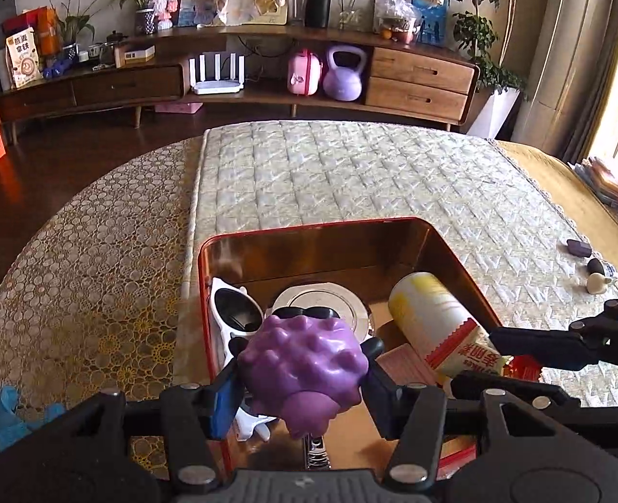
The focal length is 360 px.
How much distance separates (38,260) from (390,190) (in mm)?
408

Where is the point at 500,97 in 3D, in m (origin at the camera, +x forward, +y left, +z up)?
(1.509, -0.948, 0.783)

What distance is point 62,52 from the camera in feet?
4.624

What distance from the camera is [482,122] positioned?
162.1 cm

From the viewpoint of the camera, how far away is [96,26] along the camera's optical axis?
1.428 m

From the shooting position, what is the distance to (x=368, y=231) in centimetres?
28.0

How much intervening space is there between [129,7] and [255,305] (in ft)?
6.144

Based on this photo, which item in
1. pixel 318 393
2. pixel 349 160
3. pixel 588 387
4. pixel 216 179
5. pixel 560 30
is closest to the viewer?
pixel 318 393

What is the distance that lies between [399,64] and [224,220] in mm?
1438

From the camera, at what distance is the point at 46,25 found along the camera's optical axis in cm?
128.1

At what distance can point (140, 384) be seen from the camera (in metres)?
0.224

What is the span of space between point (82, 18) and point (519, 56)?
7.649 feet

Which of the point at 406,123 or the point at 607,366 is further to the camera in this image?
the point at 406,123

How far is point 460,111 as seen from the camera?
5.168 feet

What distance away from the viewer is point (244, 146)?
0.455 m

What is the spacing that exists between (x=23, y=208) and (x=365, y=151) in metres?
1.379

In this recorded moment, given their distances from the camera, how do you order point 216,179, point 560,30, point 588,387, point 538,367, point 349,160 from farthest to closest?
point 560,30, point 349,160, point 216,179, point 588,387, point 538,367

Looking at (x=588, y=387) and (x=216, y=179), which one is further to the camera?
(x=216, y=179)

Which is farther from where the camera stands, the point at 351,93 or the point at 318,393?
the point at 351,93

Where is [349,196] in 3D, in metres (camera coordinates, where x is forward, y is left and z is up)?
(0.409, -0.046, 0.063)

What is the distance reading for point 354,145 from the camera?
50.7 centimetres

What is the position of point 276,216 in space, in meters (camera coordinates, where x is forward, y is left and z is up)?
(0.370, 0.033, 0.036)

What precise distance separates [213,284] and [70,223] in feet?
0.739
